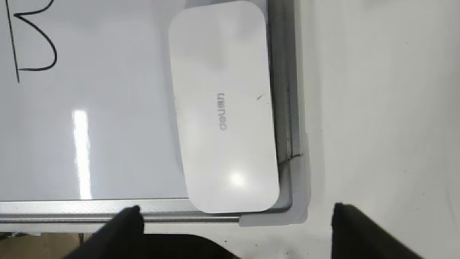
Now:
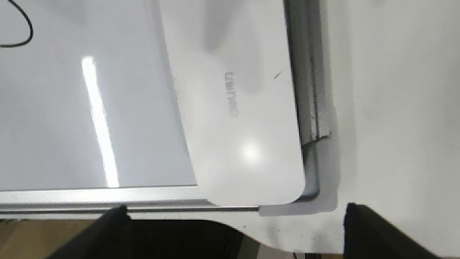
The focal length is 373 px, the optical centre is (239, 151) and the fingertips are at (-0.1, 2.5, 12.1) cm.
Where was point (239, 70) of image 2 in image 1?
[229, 91]
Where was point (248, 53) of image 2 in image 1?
[237, 78]
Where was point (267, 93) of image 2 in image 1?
[251, 112]
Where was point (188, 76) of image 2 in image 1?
[186, 96]
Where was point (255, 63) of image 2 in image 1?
[243, 86]
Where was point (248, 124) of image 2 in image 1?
[234, 136]
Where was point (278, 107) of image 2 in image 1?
[259, 122]
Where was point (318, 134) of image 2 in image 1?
[292, 153]
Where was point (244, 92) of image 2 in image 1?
[233, 109]
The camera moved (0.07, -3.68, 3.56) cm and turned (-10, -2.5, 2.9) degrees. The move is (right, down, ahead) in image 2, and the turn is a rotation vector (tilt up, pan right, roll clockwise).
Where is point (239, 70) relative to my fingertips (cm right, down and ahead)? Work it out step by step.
Match in image 1: (229, 91)
Lens distortion: small
Corrected for the turn = (229, 91) rotated by (10, 2.5, -2.9) degrees = (240, 22)
Shift in y = 22 - 70 = -48 px
Pixels from centre = 22 - 151 = -129 px
Depth = (focal length × move down - pixels from centre × move ahead) / shift = (373 × (-3.68) - (-129) × 3.56) / (-48) = (-1372.64 - (-459.24)) / (-48) = -913.4 / (-48) = 19.0 cm
Right of the camera = (x - centre x) × depth / focal length = (239 - 239) × 19.0 / 373 = 0.0 cm
Down from the camera = (y - centre y) × depth / focal length = (70 - 151) × 19.0 / 373 = -4.1 cm
From the fingertips = (right, down, depth) - fingertips = (0.0, -4.1, 19.0) - (-0.1, 2.5, 12.1) = (0.1, -6.6, 6.9) cm
Between the fingers? no
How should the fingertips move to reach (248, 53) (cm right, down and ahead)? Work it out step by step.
Match in image 1: (237, 78)
Lens distortion: small
Corrected for the turn = (237, 78) rotated by (10, 2.5, -2.9) degrees = (248, 7)
Shift in y = 7 - 53 = -46 px
Pixels from centre = 7 - 151 = -144 px
Depth = (focal length × move down - pixels from centre × move ahead) / shift = (373 × (-3.68) - (-144) × 3.56) / (-46) = (-1372.64 - (-512.64)) / (-46) = -860 / (-46) = 18.7 cm
Right of the camera = (x - centre x) × depth / focal length = (248 - 239) × 18.7 / 373 = 0.5 cm
Down from the camera = (y - centre y) × depth / focal length = (53 - 151) × 18.7 / 373 = -4.9 cm
From the fingertips = (right, down, depth) - fingertips = (0.5, -4.9, 18.7) - (-0.1, 2.5, 12.1) = (0.6, -7.4, 6.6) cm
Between the fingers? no
